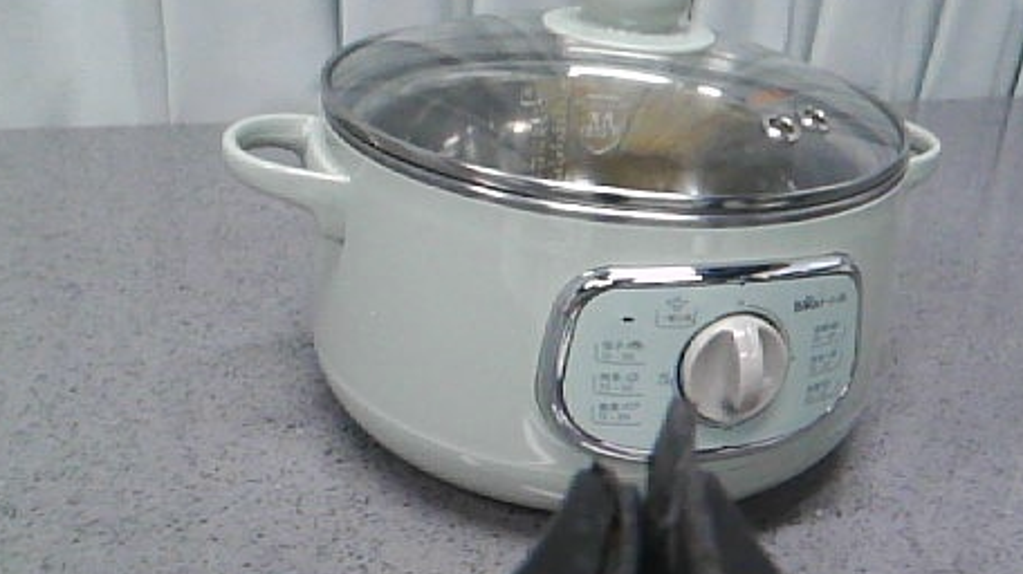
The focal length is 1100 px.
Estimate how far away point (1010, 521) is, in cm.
45.1
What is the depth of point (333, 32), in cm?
78.9
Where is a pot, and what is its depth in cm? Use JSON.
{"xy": [593, 211], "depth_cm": 35.4}
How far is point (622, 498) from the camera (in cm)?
12.0
